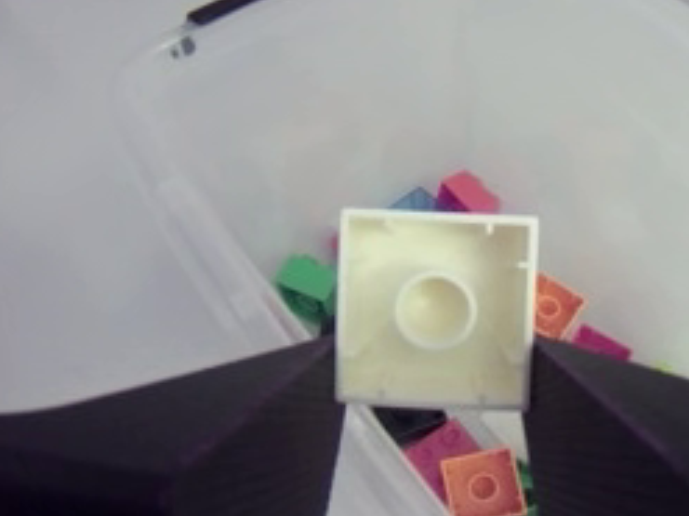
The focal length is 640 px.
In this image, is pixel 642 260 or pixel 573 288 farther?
pixel 573 288

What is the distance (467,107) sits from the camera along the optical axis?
1.069 feet

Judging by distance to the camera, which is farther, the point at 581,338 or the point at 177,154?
the point at 581,338

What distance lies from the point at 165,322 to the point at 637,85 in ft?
0.923

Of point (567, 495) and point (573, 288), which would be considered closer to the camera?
point (567, 495)

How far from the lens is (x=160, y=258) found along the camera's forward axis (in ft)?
1.274

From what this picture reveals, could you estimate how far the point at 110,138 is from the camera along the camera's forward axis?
447 millimetres

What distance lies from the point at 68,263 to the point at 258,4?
24.3 centimetres

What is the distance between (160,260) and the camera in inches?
15.20

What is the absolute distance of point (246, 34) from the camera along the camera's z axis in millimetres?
237

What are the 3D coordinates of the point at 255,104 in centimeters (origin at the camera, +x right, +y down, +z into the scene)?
(-3.9, -6.5, 26.5)

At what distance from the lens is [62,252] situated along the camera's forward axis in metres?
0.397

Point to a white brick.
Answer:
[442, 302]

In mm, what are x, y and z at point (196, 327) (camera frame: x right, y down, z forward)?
(-86, 41, 360)

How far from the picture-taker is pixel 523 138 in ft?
1.005

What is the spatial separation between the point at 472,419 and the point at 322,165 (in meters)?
0.149

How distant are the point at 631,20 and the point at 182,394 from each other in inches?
8.72

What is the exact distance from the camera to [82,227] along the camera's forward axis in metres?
0.406
